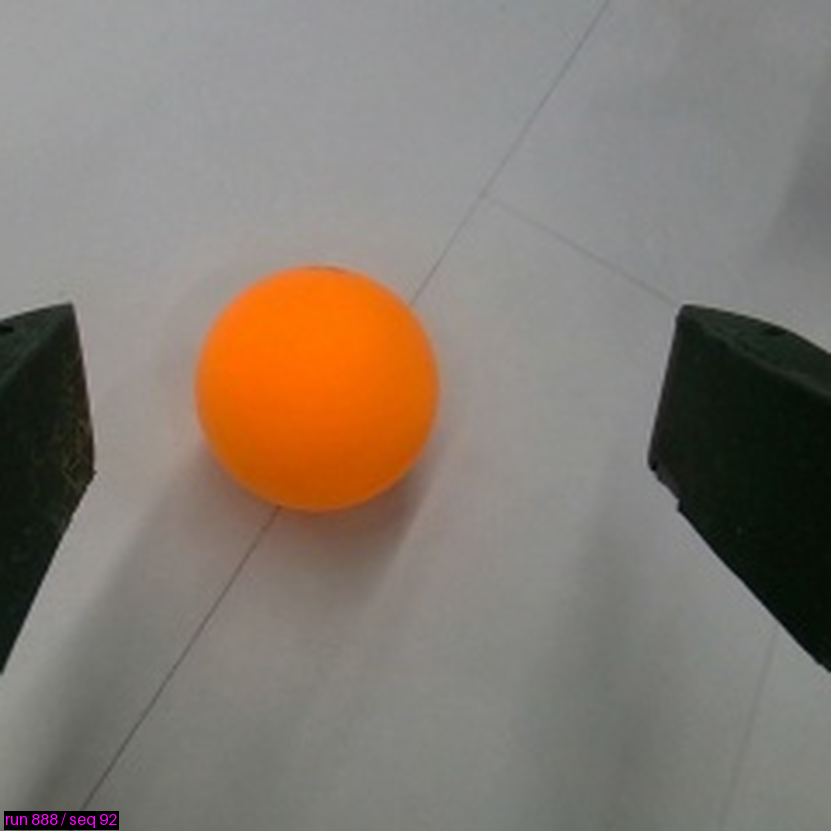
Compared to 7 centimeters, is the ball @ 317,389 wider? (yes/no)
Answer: no
